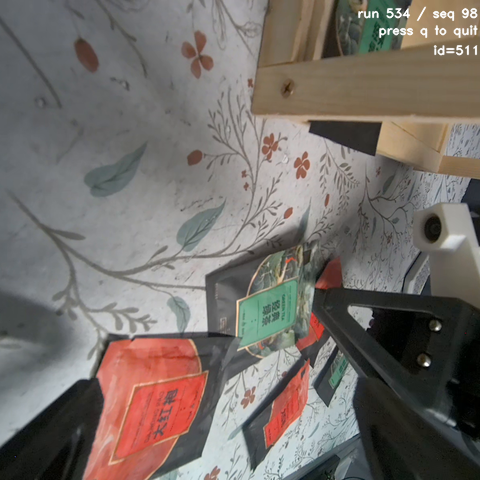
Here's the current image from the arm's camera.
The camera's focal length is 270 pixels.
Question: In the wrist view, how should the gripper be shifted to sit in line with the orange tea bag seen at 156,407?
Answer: The sideways and vertical offset from the gripper's axis to the orange tea bag seen at 156,407 is 3.6 cm to the left and 5.0 cm down.

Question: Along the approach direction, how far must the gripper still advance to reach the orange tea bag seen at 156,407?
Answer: The approach-axis offset between the TCP and the orange tea bag seen at 156,407 is 2.7 cm.

